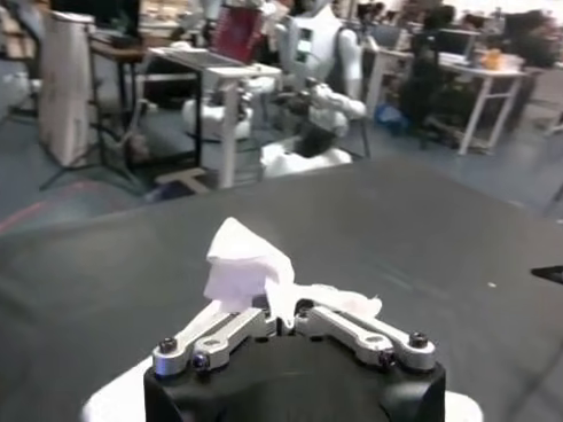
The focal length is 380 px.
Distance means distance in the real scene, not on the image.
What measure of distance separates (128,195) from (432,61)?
2.875 m

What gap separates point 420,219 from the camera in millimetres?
678

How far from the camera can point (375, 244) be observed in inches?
23.19

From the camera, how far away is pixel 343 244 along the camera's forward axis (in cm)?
57.7

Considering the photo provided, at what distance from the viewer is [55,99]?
90.69 inches

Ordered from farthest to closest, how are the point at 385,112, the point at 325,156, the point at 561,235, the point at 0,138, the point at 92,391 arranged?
the point at 385,112, the point at 0,138, the point at 325,156, the point at 561,235, the point at 92,391

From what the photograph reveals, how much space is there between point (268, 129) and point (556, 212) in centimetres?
237.1

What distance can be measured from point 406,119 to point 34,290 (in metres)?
3.950

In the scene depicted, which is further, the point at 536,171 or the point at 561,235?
the point at 536,171

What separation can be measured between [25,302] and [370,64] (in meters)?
4.308

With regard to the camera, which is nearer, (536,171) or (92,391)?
(92,391)

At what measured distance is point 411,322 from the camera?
45.4 cm

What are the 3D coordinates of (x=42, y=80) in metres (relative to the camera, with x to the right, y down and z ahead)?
(-1.586, -0.864, 2.423)

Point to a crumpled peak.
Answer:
(243, 270)

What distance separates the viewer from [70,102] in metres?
2.135

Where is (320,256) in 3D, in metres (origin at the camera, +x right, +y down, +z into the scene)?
(0.055, 0.065, 0.543)

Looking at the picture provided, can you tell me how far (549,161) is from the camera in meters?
3.734

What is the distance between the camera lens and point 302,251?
1.798 ft
